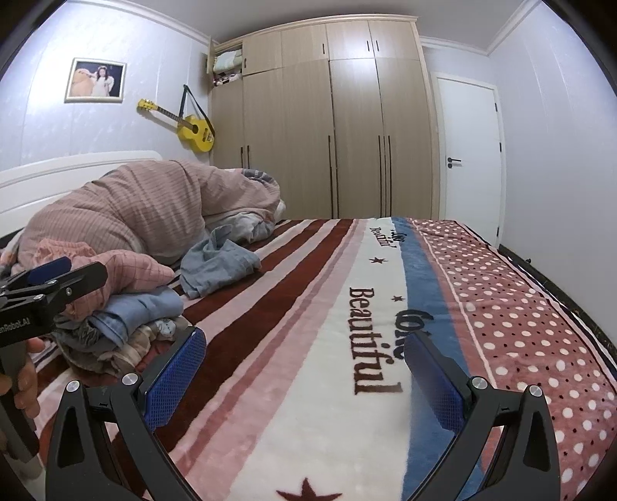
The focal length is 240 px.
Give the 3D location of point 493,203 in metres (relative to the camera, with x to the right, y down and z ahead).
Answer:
(2.164, -0.666, 2.007)

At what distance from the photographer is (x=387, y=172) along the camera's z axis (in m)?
1.785

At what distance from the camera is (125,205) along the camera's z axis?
491mm

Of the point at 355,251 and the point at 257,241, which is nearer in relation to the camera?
the point at 355,251

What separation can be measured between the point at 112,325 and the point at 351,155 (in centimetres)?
198.6

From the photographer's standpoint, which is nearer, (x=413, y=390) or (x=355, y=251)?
(x=413, y=390)

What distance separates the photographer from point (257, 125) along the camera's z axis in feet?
6.351

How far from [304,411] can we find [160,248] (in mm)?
648

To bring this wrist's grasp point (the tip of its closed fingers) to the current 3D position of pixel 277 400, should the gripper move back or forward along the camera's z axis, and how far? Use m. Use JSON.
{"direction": "forward", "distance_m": 0.100}

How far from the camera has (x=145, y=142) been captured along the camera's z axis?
1.394m

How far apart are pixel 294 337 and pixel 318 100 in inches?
80.60

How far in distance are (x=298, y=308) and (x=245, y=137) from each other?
2.101m

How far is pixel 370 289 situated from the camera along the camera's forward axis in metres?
0.479

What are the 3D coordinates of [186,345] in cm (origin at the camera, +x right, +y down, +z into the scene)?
(-5.0, 3.6, 8.8)

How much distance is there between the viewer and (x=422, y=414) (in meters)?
0.186

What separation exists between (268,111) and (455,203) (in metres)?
2.155

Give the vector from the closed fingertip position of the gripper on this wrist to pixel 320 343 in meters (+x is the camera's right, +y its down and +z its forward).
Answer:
(0.024, 0.082, 0.200)

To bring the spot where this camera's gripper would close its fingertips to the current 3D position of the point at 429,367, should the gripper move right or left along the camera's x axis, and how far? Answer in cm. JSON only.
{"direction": "right", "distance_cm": 4.8}

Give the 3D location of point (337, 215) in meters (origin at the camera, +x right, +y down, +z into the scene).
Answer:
(0.295, -0.404, 2.030)

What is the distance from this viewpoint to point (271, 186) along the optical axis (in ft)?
3.461

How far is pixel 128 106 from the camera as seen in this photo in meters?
1.122

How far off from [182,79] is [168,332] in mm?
2432

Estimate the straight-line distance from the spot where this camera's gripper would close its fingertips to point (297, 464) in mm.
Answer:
145

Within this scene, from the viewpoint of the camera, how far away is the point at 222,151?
2.118 meters

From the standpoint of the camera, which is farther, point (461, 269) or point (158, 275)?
point (461, 269)

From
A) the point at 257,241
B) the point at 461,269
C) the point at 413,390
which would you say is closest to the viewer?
the point at 413,390

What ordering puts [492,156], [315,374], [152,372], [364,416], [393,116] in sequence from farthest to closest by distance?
1. [492,156]
2. [393,116]
3. [315,374]
4. [364,416]
5. [152,372]
